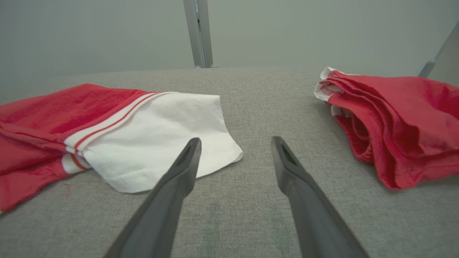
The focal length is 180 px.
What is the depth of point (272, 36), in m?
0.53
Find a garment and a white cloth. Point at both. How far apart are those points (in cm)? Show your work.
Garment: pixel (118, 131), depth ≈ 15.6 cm
White cloth: pixel (131, 155), depth ≈ 15.5 cm
Difference across the image ≈ 2.4 cm
Depth difference = 15.6 - 15.5 = 0.1 cm
Total distance = √(difference across the image² + depth difference²) = √(2.4² + 0.1²) = 2.4 cm
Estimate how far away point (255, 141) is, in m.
0.19
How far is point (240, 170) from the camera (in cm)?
16.4
